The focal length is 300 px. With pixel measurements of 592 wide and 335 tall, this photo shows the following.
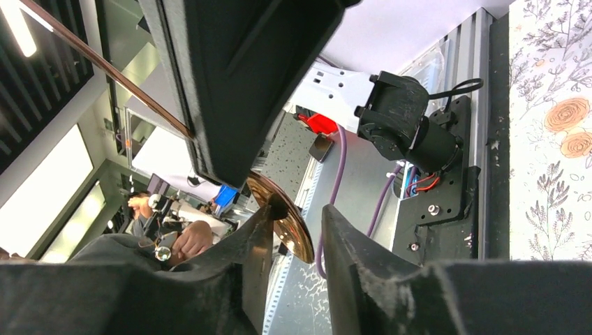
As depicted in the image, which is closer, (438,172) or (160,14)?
(160,14)

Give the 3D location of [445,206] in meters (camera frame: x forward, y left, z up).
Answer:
(0.375, -0.183, -0.044)

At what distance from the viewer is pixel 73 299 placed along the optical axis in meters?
0.03

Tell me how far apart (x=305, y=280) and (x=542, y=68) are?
510mm

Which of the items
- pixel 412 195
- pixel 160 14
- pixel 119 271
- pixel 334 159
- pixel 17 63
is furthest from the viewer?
pixel 17 63

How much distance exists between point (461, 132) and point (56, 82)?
4.37m

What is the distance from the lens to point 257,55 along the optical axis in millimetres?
104

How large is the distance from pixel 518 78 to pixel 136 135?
3.76 metres

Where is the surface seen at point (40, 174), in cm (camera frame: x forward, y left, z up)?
(357.3, 309.8, -3.8)

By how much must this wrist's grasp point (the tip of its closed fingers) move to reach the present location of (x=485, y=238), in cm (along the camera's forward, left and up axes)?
(16.6, -19.8, -5.3)

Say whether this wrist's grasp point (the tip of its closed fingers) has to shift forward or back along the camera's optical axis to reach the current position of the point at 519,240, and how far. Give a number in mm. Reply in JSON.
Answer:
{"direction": "forward", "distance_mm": 134}

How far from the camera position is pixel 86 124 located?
400.2 centimetres

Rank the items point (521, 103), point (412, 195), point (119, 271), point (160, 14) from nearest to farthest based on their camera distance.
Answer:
point (119, 271) → point (160, 14) → point (521, 103) → point (412, 195)

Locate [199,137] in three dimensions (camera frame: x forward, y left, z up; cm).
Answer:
(10.0, 3.3, 1.1)

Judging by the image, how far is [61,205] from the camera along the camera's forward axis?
408.1 cm

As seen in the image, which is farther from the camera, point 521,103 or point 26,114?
point 26,114

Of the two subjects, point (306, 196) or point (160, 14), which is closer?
point (160, 14)

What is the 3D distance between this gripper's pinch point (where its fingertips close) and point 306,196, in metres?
0.69

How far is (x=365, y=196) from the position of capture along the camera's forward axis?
571 mm

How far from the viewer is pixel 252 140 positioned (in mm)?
107

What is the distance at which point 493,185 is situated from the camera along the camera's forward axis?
1.105 ft

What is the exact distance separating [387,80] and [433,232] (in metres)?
0.20

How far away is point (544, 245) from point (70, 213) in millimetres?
5109

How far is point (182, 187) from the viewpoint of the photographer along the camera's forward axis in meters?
2.79

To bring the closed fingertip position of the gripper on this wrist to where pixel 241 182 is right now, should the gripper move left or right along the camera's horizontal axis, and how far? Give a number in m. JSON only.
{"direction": "left", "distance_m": 0.020}

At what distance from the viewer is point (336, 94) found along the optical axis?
1.226 ft

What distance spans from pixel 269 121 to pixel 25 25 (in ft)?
12.52
